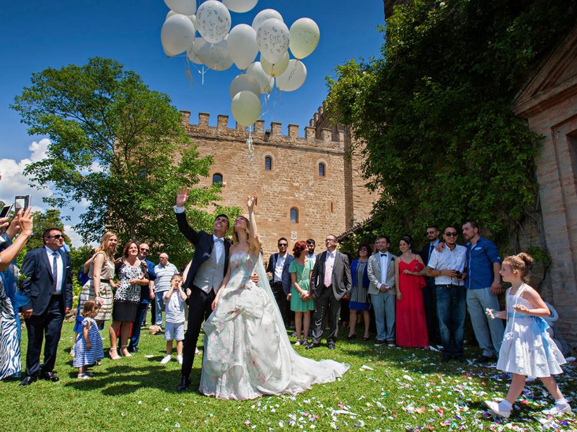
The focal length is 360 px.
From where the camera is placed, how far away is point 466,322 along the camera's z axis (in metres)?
6.86

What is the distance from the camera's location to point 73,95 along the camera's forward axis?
18653mm

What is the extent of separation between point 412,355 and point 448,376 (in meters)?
1.18

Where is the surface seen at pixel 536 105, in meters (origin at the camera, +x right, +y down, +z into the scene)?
(4.33, -1.92, 6.27)

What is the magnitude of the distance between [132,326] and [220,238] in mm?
3346

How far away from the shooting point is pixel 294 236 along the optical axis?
2555cm

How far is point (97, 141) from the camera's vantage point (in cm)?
1923

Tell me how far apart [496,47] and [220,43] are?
4.94m

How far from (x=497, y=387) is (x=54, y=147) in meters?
20.3

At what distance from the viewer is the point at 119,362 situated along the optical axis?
5587 mm

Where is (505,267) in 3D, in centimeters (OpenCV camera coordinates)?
(224, 53, 371)

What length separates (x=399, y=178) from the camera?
878 centimetres

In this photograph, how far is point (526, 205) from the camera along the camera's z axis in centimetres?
630

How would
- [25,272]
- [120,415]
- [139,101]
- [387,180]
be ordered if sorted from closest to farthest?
[120,415]
[25,272]
[387,180]
[139,101]

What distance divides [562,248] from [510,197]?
1.11m

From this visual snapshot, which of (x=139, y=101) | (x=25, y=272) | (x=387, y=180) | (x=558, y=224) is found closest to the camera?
(x=25, y=272)

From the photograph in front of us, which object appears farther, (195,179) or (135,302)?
(195,179)

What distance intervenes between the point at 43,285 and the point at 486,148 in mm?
7475

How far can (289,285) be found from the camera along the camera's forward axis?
777 cm

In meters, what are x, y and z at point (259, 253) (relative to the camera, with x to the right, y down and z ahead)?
(-0.37, 0.48, 4.48)

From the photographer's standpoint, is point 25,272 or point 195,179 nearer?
point 25,272

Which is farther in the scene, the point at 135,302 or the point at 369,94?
the point at 369,94

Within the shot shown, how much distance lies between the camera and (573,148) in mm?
5946
